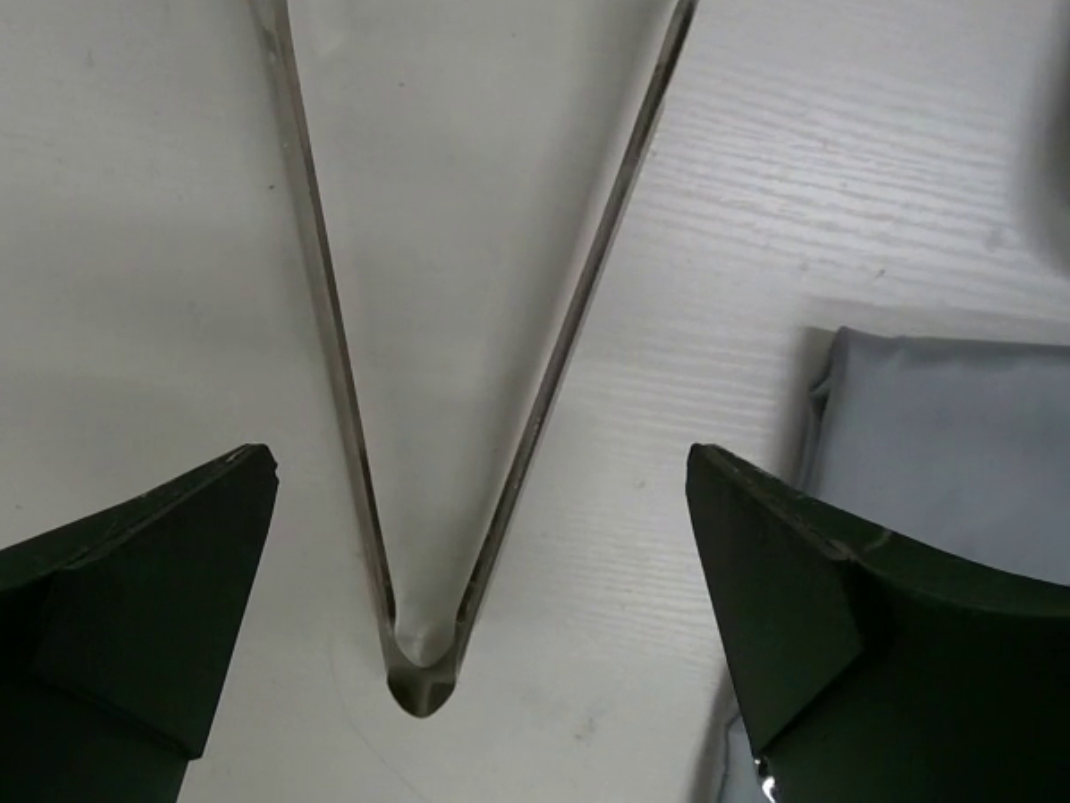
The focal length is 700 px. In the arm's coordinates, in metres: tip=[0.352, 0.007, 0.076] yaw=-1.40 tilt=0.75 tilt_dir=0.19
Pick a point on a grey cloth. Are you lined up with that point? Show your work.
Grey cloth: at (936, 440)
Where the gripper would land, going straight down: (488, 406)
Gap right in the image ≈ 0.131 m
Gap up in the image ≈ -0.009 m
Image right, in the arm's axes = (cos(yaw), sin(yaw)) = (cos(-1.40), sin(-1.40)) = (0.170, -0.985)
Image up, in the arm's axes = (-sin(yaw), cos(yaw)) = (0.985, 0.170)
Move = gap right × image right + gap up × image up = 0.131 × (0.170, -0.985) + (-0.009) × (0.985, 0.170) = (0.013, -0.131) m
Goal = tip + move = (0.352, 0.007) + (0.013, -0.131) = (0.365, -0.124) m
Distance to move = √(0.013² + (-0.131)²) = 0.132 m
Lined up (within 0.02 m)? 0.132 ≥ 0.02, so no
